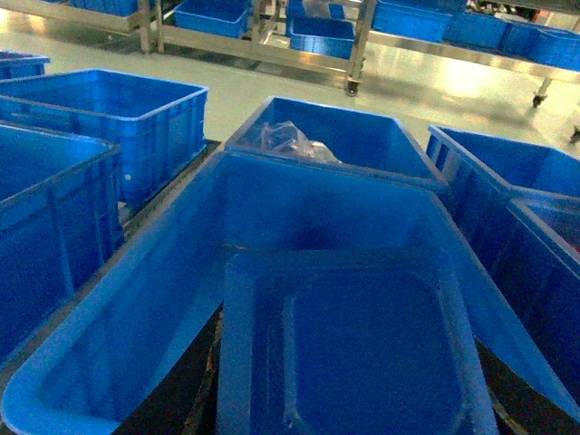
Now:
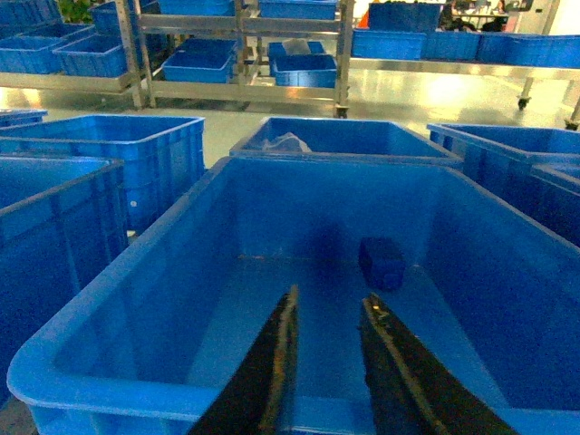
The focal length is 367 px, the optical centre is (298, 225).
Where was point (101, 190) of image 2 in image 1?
[95, 177]
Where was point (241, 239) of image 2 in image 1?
[227, 230]
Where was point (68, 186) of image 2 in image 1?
[64, 175]
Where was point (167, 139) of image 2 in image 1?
[167, 113]
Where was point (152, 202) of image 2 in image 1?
[147, 176]
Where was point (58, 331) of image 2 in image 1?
[44, 360]
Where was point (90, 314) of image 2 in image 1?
[72, 342]
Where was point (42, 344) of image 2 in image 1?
[30, 375]
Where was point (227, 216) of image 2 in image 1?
[214, 211]
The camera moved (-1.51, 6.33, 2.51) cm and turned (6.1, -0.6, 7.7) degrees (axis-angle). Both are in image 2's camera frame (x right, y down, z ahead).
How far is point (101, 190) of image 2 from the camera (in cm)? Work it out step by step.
Match in image 1: (95, 177)
Lens distortion: small
Without the rotation = (95, 177) rotated by (-6.1, 0.6, -7.7) degrees = (99, 243)
Shift in y = 243 − 190 = 53 px
Pixels from centre = 243 − 225 = 18 px
Depth = (focal length × move down − pixels from centre × move ahead) / shift = (367 × 6.33 − 18 × 2.51) / 53 = (2323.11 − 45.18) / 53 = 2277.93 / 53 = 43.0 cm
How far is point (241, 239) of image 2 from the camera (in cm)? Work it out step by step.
Match in image 1: (227, 230)
Lens distortion: small
Without the rotation = (227, 230) rotated by (-6.1, 0.6, -7.7) degrees = (234, 278)
Shift in y = 278 − 239 = 39 px
Pixels from centre = 278 − 225 = 53 px
Depth = (focal length × move down − pixels from centre × move ahead) / shift = (367 × 6.33 − 53 × 2.51) / 39 = (2323.11 − 133.03) / 39 = 2190.08 / 39 = 56.2 cm
